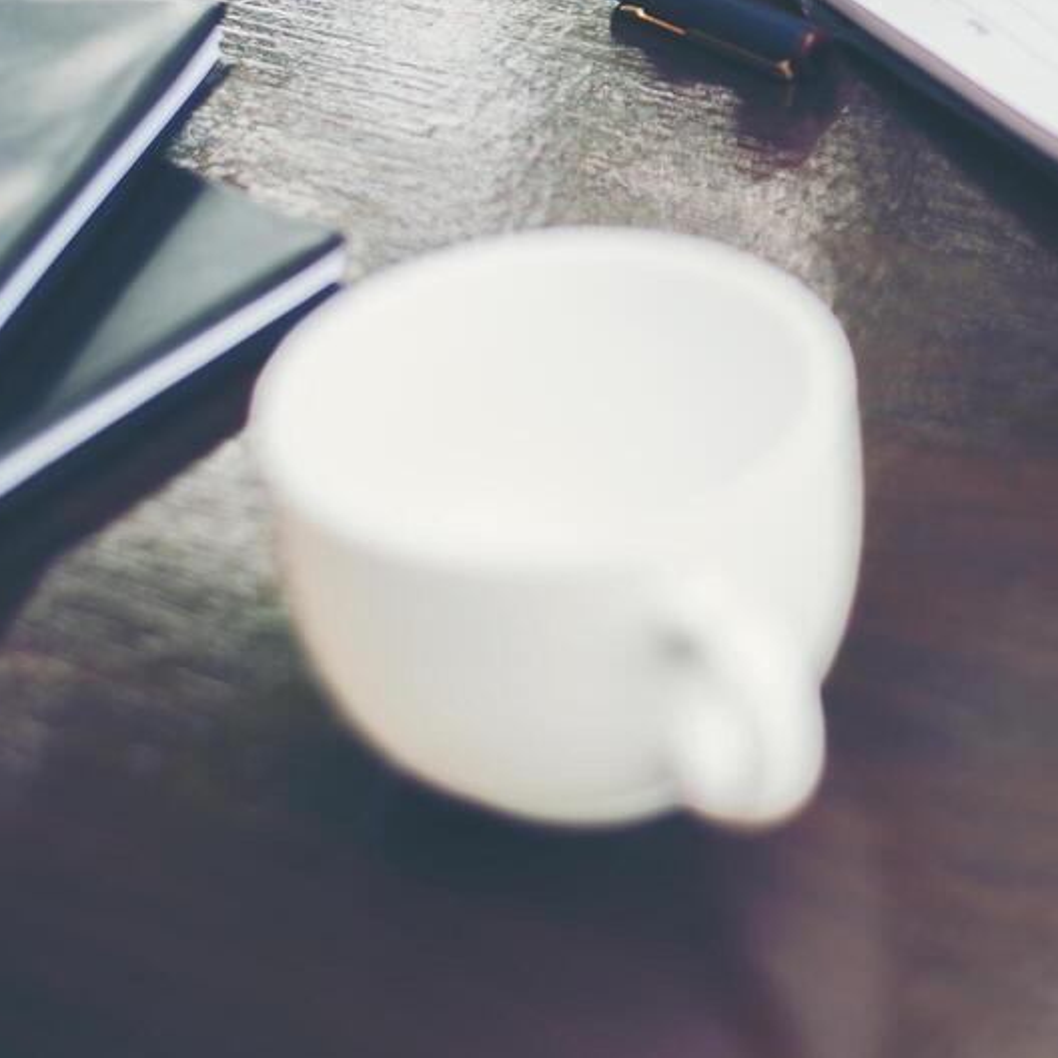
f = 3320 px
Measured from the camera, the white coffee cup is 52.7 centimeters away.
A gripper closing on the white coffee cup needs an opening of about 10.0 centimeters.
